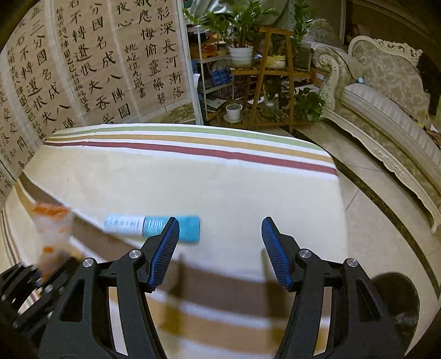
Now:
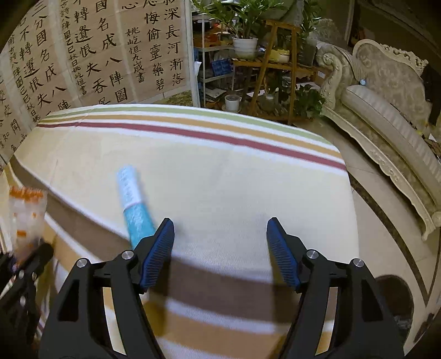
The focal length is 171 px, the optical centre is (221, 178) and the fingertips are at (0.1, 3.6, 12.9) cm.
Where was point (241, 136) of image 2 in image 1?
[234, 150]
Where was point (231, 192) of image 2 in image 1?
[226, 201]
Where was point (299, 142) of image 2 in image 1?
[290, 151]
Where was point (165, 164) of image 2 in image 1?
[166, 180]
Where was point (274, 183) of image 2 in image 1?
[264, 192]
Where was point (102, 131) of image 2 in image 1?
[107, 150]
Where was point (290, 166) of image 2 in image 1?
[281, 174]
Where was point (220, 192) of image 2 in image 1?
[216, 201]
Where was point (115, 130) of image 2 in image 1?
[119, 149]
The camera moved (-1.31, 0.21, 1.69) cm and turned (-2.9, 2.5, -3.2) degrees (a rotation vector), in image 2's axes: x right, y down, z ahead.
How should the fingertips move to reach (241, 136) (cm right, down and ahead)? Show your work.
Same point in image 1: (234, 150)
Lens distortion: small
Corrected for the turn = (234, 150) rotated by (2.9, -2.5, 3.2) degrees = (228, 142)
Shift in x = 228 − 241 = -13 px
Pixels from centre = 228 − 221 = 7 px
Depth = (focal length × move right − pixels from centre × move ahead) ÷ shift = (171 × (-1.31) − 7 × 1.69) ÷ (-13) = (-224.01 − 11.83) ÷ (-13) = -235.84 ÷ (-13) = 18.1 cm
Right of the camera = (x − centre x) × depth ÷ focal length = (241 − 221) × 18.1 ÷ 171 = 2.1 cm
Down from the camera = (y − centre y) × depth ÷ focal length = (136 − 178) × 18.1 ÷ 171 = -4.4 cm
From the fingertips = (right, down, depth) − fingertips = (2.1, -4.4, 18.1) − (0.1, 3.6, 12.9) = (2.0, -8.0, 5.2) cm
Would the fingertips close on that exact spot? no
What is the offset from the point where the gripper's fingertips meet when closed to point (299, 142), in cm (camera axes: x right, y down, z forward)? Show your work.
Same point in image 1: (290, 151)
Lens distortion: too large to triangulate
Depth by eye ≈ 18.1 cm
Right of the camera ≈ 9.1 cm
Down from the camera ≈ -4.1 cm
From the fingertips = (right, down, depth) − fingertips = (9.1, -4.1, 18.1) − (0.1, 3.6, 12.9) = (9.0, -7.7, 5.2) cm
Would the fingertips close on that exact spot? no
